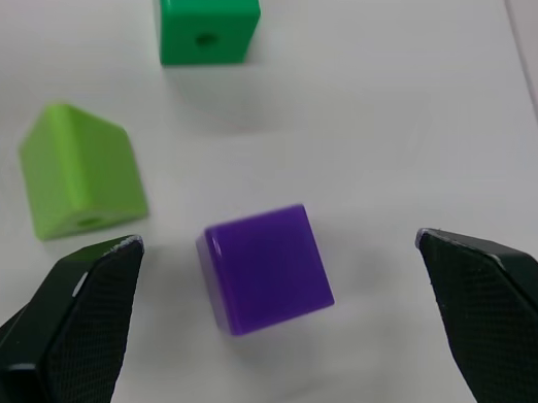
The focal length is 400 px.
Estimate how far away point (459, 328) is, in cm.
8.6
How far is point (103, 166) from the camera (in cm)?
11.3
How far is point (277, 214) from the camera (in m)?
0.113
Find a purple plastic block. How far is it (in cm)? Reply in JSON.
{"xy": [264, 271], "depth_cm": 10.9}
